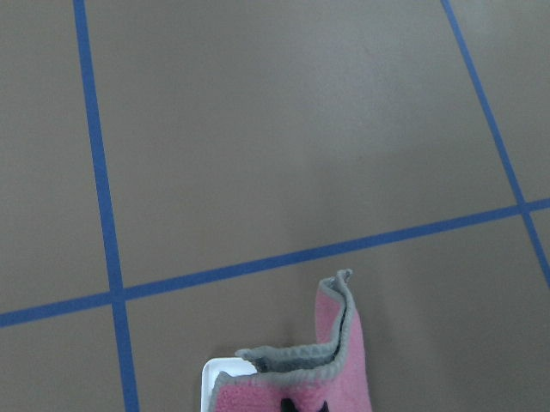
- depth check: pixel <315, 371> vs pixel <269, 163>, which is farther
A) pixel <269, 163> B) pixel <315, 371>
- A) pixel <269, 163>
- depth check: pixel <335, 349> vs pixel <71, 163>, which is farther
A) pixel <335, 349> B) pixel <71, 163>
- B) pixel <71, 163>
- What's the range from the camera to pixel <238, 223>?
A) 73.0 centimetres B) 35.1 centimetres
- B) 35.1 centimetres
